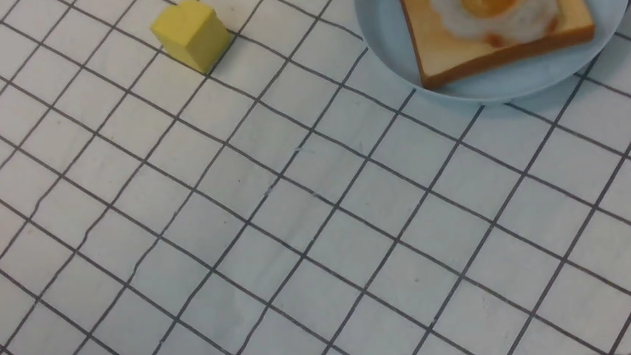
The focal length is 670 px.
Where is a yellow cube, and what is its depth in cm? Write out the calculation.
Location: (188, 28)
Endpoints: (172, 56), (212, 9)
Size in the image = sqrt((212 - 172)**2 + (56 - 9)**2) = 62 px
True size ~ 4.7 cm
Distance = focal length * true size / size in the image = 670 * 4.7 / 62 = 50.8 cm
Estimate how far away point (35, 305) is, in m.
0.464
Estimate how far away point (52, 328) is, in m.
0.455
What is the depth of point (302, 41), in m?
0.498
